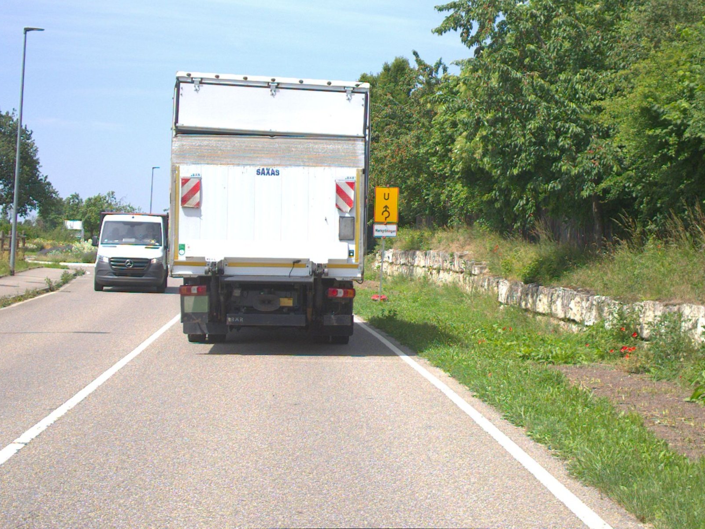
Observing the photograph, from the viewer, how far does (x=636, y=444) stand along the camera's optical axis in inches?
425

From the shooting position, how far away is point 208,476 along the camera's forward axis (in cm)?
983

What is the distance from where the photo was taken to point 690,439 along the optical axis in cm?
1264

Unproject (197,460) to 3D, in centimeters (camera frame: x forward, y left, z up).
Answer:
(1055, 108, -136)

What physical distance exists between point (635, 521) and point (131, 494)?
299 cm

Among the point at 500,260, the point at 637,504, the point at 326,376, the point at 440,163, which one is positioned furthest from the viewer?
the point at 440,163

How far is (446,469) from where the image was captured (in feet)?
33.5

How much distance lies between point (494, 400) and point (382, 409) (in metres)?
1.40

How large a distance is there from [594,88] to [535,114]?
163 cm

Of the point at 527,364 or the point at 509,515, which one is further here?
the point at 527,364

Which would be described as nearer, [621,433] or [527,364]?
[621,433]

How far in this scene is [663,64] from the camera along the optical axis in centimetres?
2381

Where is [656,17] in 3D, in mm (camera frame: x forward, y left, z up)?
(26856, -5424, 4367)

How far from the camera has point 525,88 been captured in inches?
1104

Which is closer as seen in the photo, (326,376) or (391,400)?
(391,400)

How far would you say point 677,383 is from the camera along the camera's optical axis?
712 inches

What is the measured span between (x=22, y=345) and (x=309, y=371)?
511 cm

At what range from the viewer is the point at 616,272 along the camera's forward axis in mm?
26862

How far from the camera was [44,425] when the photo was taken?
12.2 meters

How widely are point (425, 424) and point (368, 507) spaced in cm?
410

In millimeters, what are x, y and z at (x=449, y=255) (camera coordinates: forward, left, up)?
(45643, -2944, 265)

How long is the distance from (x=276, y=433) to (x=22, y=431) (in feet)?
6.53

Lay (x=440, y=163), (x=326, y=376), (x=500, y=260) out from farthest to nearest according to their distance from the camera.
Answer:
(x=440, y=163)
(x=500, y=260)
(x=326, y=376)
